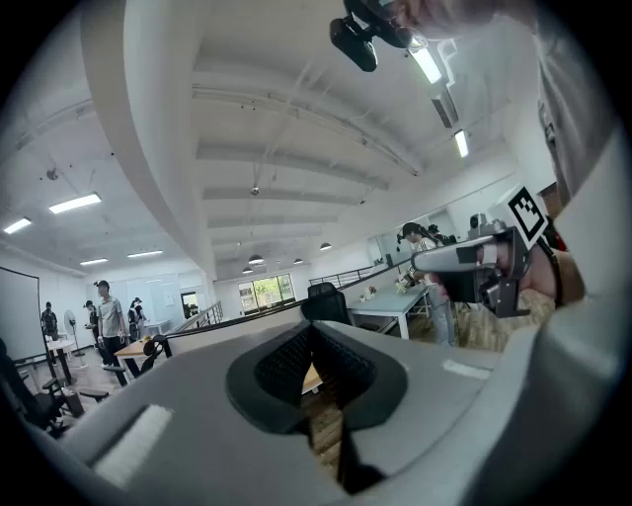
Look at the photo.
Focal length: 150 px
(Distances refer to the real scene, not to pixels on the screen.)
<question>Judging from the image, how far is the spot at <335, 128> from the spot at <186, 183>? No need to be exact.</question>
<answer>2.5 meters.</answer>
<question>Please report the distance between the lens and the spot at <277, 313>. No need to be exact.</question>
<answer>1.4 meters.</answer>
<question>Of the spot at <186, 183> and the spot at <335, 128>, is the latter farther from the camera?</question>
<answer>Yes.</answer>
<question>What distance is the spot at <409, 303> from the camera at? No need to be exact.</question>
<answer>1.3 meters.</answer>
